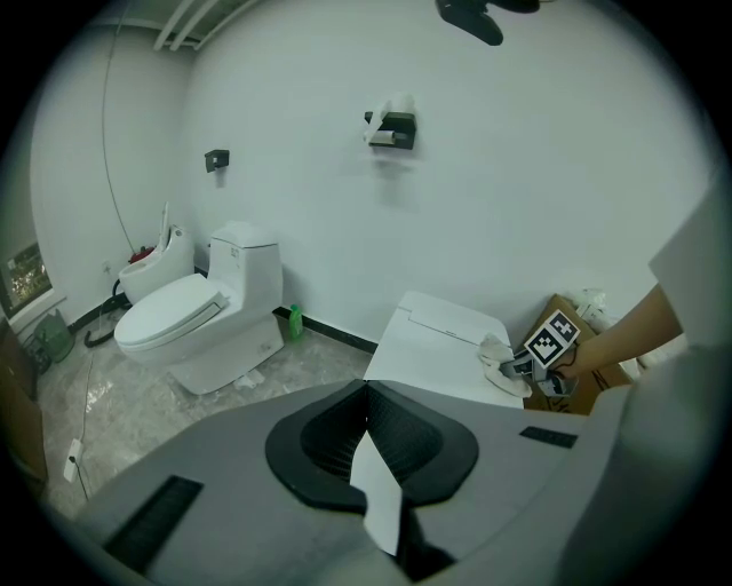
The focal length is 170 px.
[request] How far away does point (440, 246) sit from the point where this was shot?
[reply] 641 mm
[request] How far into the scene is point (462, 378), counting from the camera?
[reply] 345 mm
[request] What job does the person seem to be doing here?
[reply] Wiping down a toilet
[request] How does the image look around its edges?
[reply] The edges are dark and rounded, with strong fisheye distortion.
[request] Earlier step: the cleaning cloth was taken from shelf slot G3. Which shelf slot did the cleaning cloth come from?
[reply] The cleaning cloth came from shelf slot G3.
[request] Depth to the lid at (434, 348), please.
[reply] 418 mm
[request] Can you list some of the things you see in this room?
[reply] Toilets, green bottle, cardboard box, white cloth, power strip
